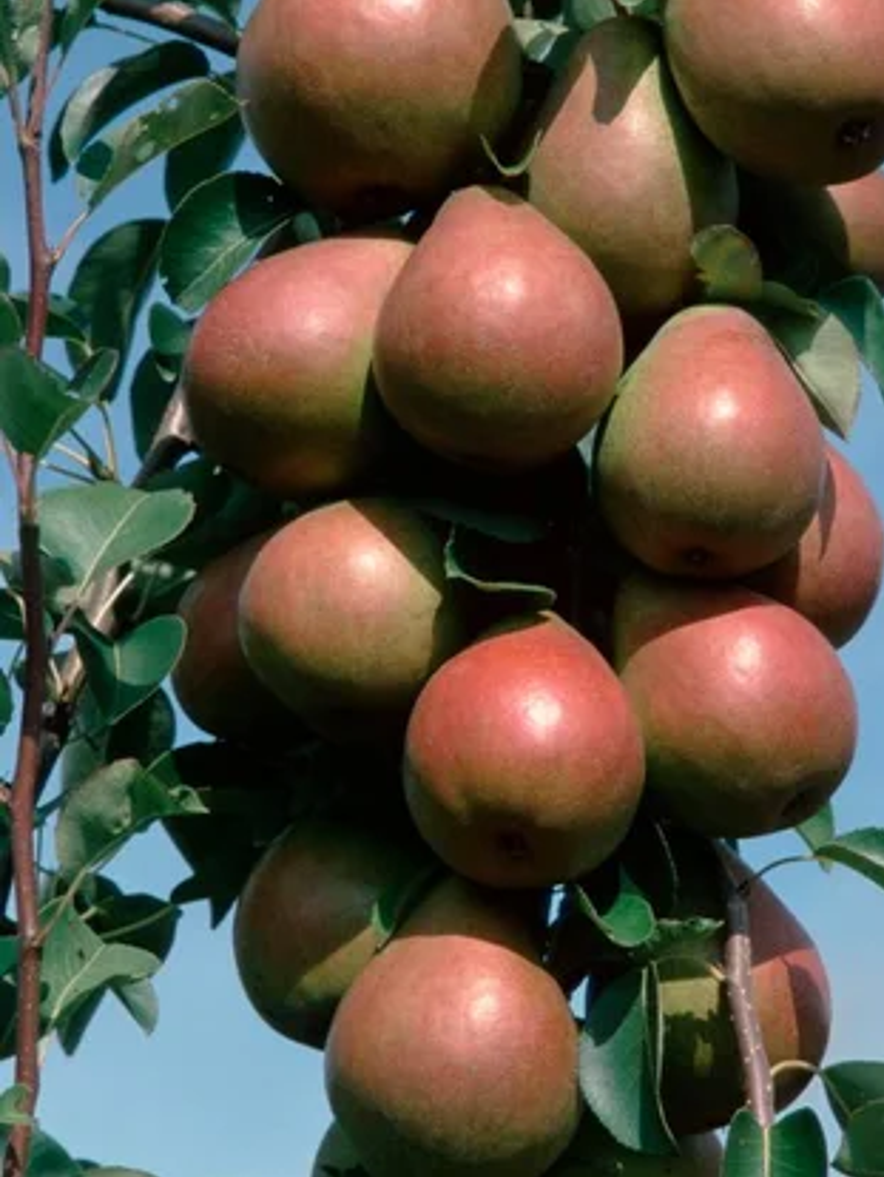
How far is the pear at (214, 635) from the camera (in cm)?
133.1
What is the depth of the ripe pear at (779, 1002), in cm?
129.2
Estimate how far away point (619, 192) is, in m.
1.315
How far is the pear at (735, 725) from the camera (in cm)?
127.1
